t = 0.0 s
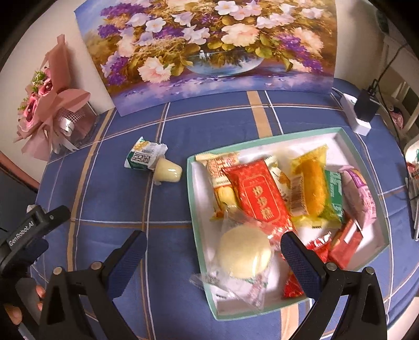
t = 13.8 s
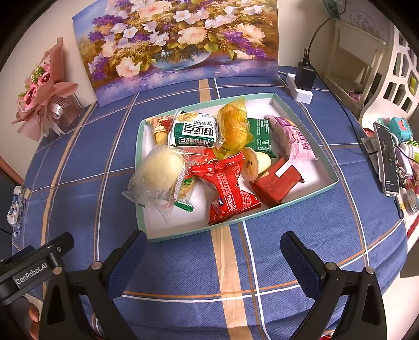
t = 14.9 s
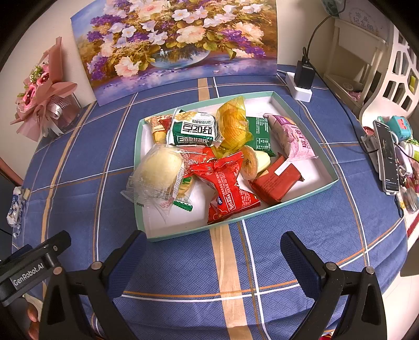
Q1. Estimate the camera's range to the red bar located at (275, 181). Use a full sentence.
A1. Measured from the camera, the red bar located at (275, 181) is 20 centimetres away.

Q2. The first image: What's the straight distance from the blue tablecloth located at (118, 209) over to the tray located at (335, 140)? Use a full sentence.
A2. Taking depth into account, the blue tablecloth located at (118, 209) and the tray located at (335, 140) are 44 centimetres apart.

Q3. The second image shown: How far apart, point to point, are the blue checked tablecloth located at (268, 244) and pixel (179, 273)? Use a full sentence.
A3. A string stretched from the blue checked tablecloth located at (268, 244) to pixel (179, 273) would measure 12 centimetres.

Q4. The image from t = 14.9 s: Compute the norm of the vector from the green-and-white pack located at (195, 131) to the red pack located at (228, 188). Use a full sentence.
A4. The estimated distance from the red pack located at (228, 188) to the green-and-white pack located at (195, 131) is 9 centimetres.

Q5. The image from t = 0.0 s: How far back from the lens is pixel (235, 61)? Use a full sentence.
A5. Pixel (235, 61) is at a depth of 27 centimetres.

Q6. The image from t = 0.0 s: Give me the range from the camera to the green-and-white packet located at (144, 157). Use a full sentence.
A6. Relative to the camera, the green-and-white packet located at (144, 157) sits at a depth of 26 centimetres.

